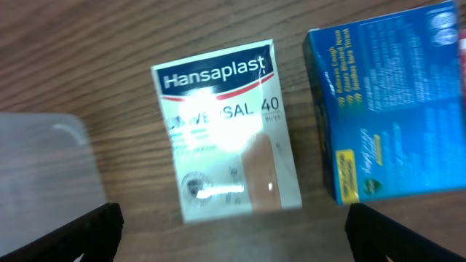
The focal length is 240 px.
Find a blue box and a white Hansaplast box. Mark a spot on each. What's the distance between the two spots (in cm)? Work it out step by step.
Blue box: at (382, 60), depth ~ 13.9 cm
White Hansaplast box: at (219, 90), depth ~ 14.7 cm
Offset across the image ~ 9.8 cm
Depth offset = 14.7 - 13.9 = 0.8 cm
Distance = sqrt(offset across the image**2 + depth offset**2) = sqrt(9.8**2 + 0.8**2) = 9.8 cm
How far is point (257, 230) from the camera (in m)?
0.192
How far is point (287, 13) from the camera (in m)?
0.172
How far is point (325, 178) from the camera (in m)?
0.180
